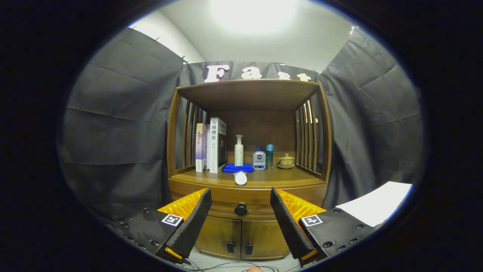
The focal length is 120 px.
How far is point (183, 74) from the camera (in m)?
1.102
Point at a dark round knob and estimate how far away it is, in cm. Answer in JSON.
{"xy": [240, 210], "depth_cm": 30.1}
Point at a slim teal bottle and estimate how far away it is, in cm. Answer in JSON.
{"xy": [269, 163], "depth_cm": 59.0}
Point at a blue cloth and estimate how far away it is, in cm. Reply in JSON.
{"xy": [230, 168], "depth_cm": 52.9}
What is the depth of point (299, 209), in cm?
8.6
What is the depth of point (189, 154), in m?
0.515
